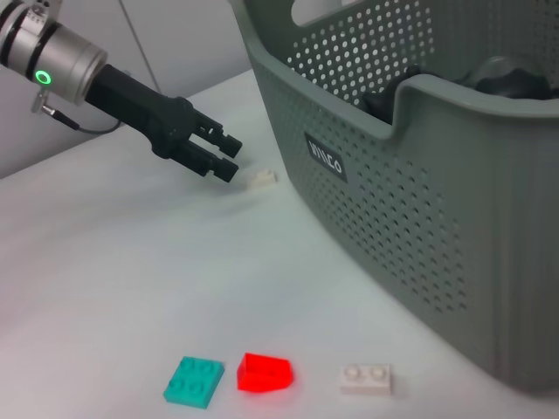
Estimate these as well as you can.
Query: I'd like to know the distance between the spot at pixel [267, 297] and the spot at pixel [148, 48]. Report lengths in centimeters. No need to be exact. Use a full sentence.
Result: The straight-line distance between the spot at pixel [267, 297] and the spot at pixel [148, 48] is 48 cm.
Query: Given the spot at pixel [504, 20] and the spot at pixel [501, 362], return the one farther from the camera. Use a full sentence.
Result: Given the spot at pixel [504, 20] and the spot at pixel [501, 362], the farther one from the lens is the spot at pixel [504, 20].
Query: Is distance camera to the spot at pixel [108, 60] smaller than 200 cm? Yes or no?
Result: Yes.
Query: need distance the spot at pixel [504, 20] to the spot at pixel [543, 243]
Report lengths in centimeters. No need to be exact. Use a full sentence.
Result: The vector from the spot at pixel [504, 20] to the spot at pixel [543, 243] has a length of 35 cm.
Query: If I'm looking through this camera, how far away is the spot at pixel [543, 243]? Report lengths in centimeters. No need to be exact. Use a full sentence.
Result: The estimated depth of the spot at pixel [543, 243] from the camera is 22 cm.
Query: Which of these two is further from the camera: the spot at pixel [189, 109], the spot at pixel [148, 48]? Use a full sentence.
Result: Between the spot at pixel [189, 109] and the spot at pixel [148, 48], the greater distance from the camera belongs to the spot at pixel [148, 48].
